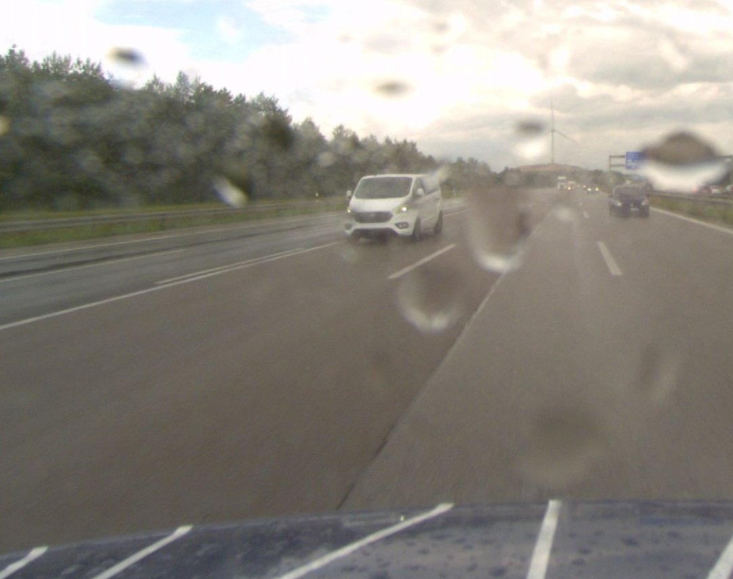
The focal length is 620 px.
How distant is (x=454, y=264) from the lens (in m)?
13.3

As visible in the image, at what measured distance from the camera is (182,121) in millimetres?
46237

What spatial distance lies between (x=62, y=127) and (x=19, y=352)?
33.9m

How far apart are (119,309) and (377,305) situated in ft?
12.6

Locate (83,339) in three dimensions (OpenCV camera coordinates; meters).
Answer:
(-3.07, 0.49, 8.75)

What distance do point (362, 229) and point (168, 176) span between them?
33.8 meters

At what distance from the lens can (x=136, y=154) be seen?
1975 inches

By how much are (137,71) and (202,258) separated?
32.2 m

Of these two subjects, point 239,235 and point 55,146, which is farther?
point 55,146

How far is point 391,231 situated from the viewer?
17276mm

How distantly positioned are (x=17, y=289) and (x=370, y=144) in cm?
7082

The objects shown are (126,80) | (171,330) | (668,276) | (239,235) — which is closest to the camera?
(171,330)

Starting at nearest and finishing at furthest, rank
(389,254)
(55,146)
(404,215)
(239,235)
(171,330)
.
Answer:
(171,330) < (389,254) < (404,215) < (239,235) < (55,146)

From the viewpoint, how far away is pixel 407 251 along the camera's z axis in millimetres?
16461

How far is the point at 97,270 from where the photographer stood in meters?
16.2

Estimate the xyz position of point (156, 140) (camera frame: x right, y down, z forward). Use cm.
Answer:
(-1290, -1000, 4558)

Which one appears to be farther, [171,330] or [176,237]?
[176,237]

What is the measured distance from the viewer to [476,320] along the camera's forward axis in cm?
765

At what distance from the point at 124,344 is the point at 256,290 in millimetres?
3547

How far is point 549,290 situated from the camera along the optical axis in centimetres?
934

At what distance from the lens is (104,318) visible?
33.2 ft

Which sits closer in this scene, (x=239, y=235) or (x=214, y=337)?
(x=214, y=337)

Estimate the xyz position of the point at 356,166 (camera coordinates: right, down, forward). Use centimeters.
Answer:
(-63, -1505, 7865)
